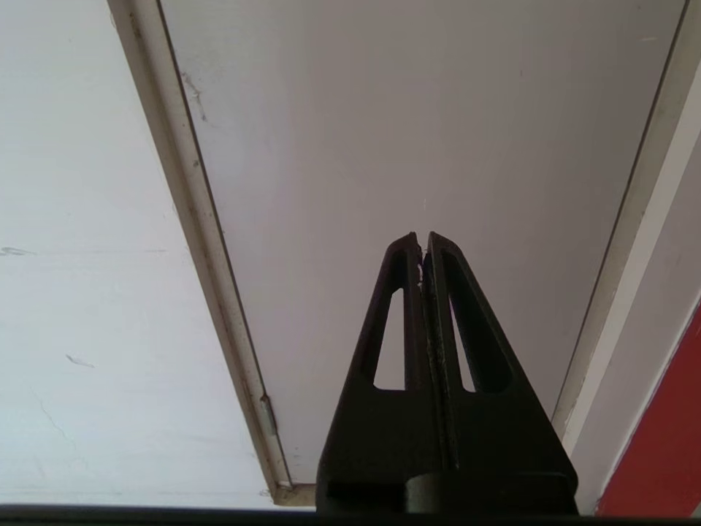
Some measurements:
Which object lies further away from the lens, the spot at 290,487 or the spot at 422,176?

spot at 290,487

Please tell me the depth of the spot at 268,347 as seen from the camera. Answer in inches.

30.3

For the spot at 5,350 and the spot at 456,69, which is farther from the camera?

spot at 5,350

I'd like to know the distance between the spot at 456,69 and the spot at 686,451. Answer in inches.

24.2

